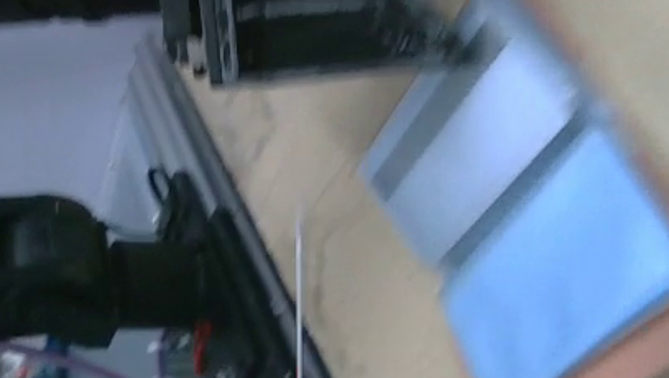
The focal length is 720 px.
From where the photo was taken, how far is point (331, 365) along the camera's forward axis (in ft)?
1.220

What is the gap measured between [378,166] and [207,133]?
10.73 inches

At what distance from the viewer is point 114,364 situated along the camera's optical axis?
2.270ft

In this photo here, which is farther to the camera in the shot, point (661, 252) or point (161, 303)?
point (161, 303)

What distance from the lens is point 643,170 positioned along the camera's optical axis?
22.7 centimetres

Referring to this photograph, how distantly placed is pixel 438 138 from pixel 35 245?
0.264m

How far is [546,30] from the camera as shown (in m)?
0.267

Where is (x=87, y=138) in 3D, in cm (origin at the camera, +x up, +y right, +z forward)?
(5.2, -25.9, 74.7)

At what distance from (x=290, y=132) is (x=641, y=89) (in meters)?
0.237

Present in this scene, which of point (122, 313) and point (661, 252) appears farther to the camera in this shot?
point (122, 313)

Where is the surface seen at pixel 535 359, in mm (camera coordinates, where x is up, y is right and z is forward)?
(-57, 67, 236)

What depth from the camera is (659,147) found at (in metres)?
0.223

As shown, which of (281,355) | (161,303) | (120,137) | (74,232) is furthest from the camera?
(120,137)

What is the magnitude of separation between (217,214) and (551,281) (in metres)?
0.304

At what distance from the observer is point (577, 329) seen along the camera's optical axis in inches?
8.77

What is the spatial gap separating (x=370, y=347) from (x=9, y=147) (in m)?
0.525

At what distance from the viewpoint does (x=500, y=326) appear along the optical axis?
0.828ft

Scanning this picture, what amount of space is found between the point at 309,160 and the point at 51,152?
43.4 centimetres

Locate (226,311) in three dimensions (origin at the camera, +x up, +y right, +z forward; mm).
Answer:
(-81, -72, 461)

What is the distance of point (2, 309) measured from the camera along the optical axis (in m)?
0.401

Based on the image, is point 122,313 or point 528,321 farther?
point 122,313

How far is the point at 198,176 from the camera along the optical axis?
0.545 meters

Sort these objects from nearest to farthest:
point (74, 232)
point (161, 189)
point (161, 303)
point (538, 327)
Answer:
point (538, 327) → point (74, 232) → point (161, 303) → point (161, 189)
